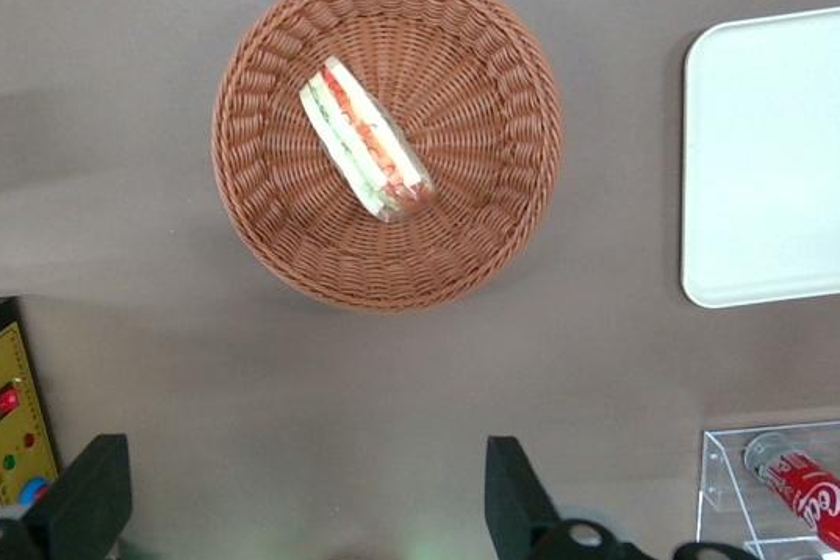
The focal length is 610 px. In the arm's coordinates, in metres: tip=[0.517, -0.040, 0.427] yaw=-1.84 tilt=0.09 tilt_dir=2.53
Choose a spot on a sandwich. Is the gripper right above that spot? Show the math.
Sandwich: at (365, 138)
Where the gripper would land: (354, 198)
Gap right in the image ≈ 0.010 m
Gap up in the image ≈ 0.060 m
Image right, in the arm's axes = (cos(yaw), sin(yaw)) = (cos(-1.84), sin(-1.84)) = (-0.266, -0.964)
Image up, in the arm's axes = (-sin(yaw), cos(yaw)) = (0.964, -0.266)
Move = gap right × image right + gap up × image up = 0.010 × (-0.266, -0.964) + 0.060 × (0.964, -0.266) = (0.055, -0.026) m
Goal = tip + move = (0.517, -0.040) + (0.055, -0.026) = (0.572, -0.066) m
Length of the move = √(0.055² + (-0.026)²) = 0.061 m
Lined up (within 0.02 m)? 0.061 ≥ 0.02, so no
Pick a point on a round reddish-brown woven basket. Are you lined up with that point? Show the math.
Round reddish-brown woven basket: at (481, 233)
Where the gripper would land: (354, 198)
Gap right in the image ≈ 0.115 m
Gap up in the image ≈ -0.032 m
Image right, in the arm's axes = (cos(yaw), sin(yaw)) = (cos(-1.84), sin(-1.84)) = (-0.266, -0.964)
Image up, in the arm's axes = (-sin(yaw), cos(yaw)) = (0.964, -0.266)
Move = gap right × image right + gap up × image up = 0.115 × (-0.266, -0.964) + (-0.032) × (0.964, -0.266) = (-0.061, -0.102) m
Goal = tip + move = (0.517, -0.040) + (-0.061, -0.102) = (0.456, -0.142) m
Length of the move = √((-0.061)² + (-0.102)²) = 0.119 m
Lined up (within 0.02 m)? 0.119 ≥ 0.02, so no
